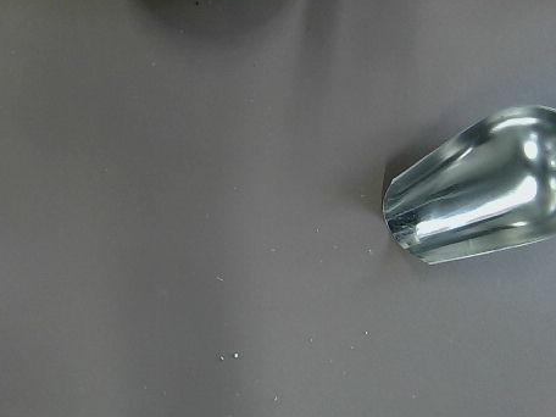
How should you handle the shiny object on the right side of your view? Hold it firmly, as its smooth metal could slip, and avoid pressing on its thin front edge.
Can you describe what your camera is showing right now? I see a shiny metal scoop at the right side of the view, partly cut off by the edge of the photo, resting on a plain grey surface. A few small pale specks are scattered over the surface. Something dark and blurry shows at the top edge.
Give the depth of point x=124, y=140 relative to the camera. 43.4 cm
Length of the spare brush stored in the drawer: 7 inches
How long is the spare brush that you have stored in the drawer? The spare brush in the drawer is 7 inches long.
